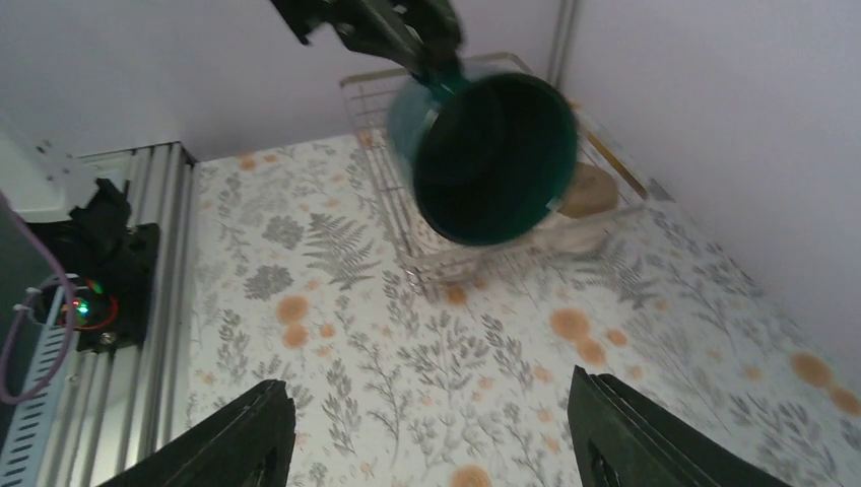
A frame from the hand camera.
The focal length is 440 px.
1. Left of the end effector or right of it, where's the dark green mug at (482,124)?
right
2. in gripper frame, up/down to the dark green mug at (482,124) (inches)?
1.1 inches up
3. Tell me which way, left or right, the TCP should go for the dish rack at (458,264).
right
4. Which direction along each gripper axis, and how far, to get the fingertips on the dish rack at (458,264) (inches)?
0.7 inches right, 6.5 inches down and 15.1 inches forward
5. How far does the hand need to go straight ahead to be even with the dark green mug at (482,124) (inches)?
7.6 inches
